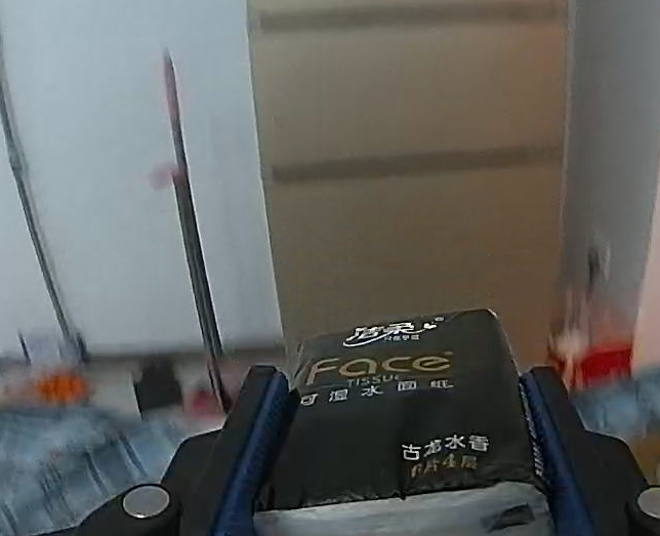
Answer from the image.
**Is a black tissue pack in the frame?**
yes

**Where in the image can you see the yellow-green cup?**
I don't see any yellow-green cup in this image.

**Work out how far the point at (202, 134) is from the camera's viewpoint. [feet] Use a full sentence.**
In camera coordinates, the point at (202, 134) has a depth of 4.9ft.

